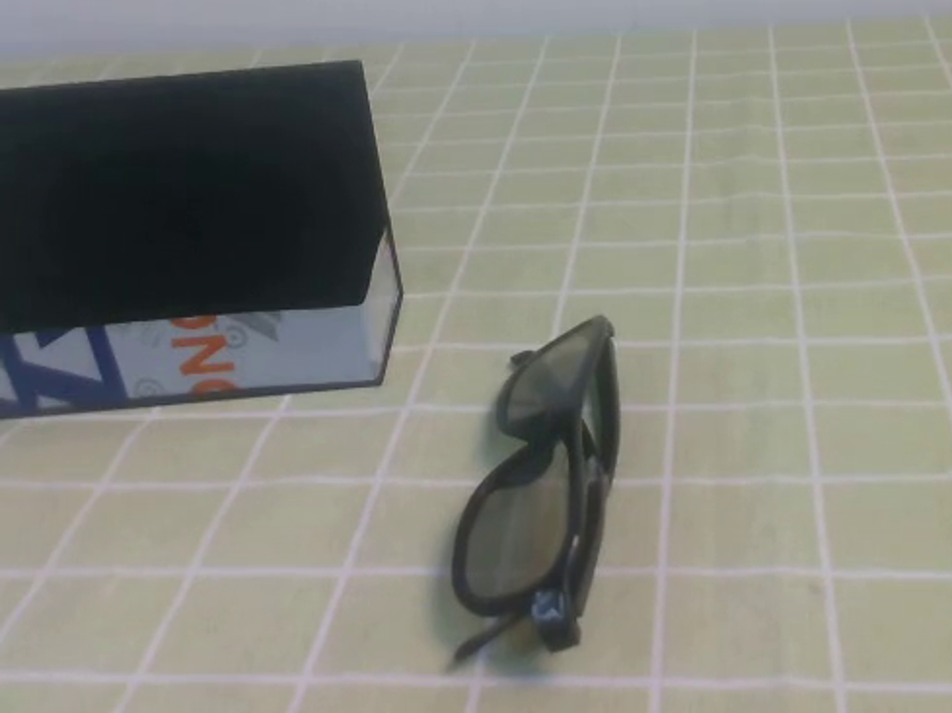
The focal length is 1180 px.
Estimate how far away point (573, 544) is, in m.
0.33
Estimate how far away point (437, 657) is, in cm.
33.1
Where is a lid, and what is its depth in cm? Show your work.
Pixel: (191, 195)
Endpoints: (178, 77), (197, 314)
Size in the image = √((197 - 178)² + (314 - 77)²) = 238 px
Physical size ≈ 8.8 cm
Depth = focal length × physical size / size in the image = 1180 × 8.8 / 238 = 43.6 cm
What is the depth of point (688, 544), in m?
0.36
